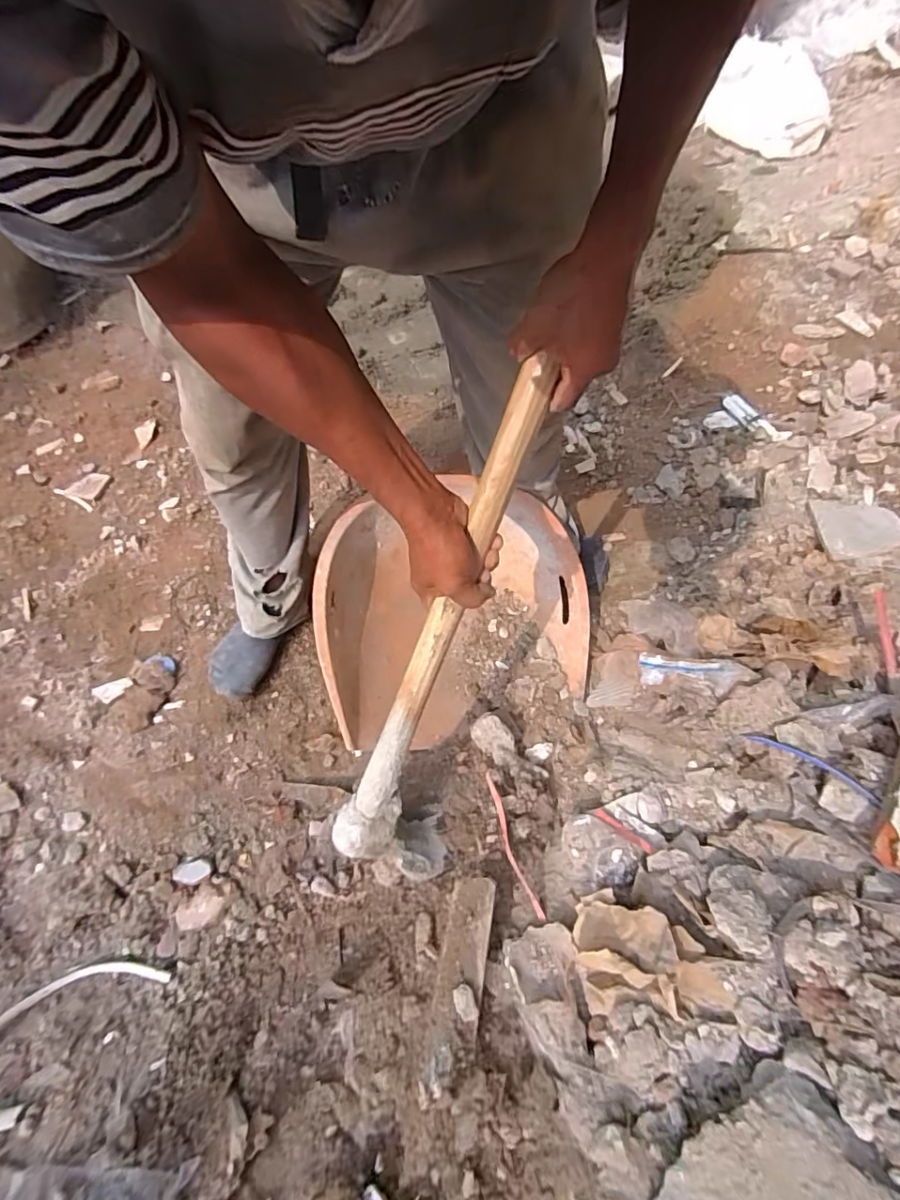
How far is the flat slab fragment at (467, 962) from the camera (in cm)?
56.7
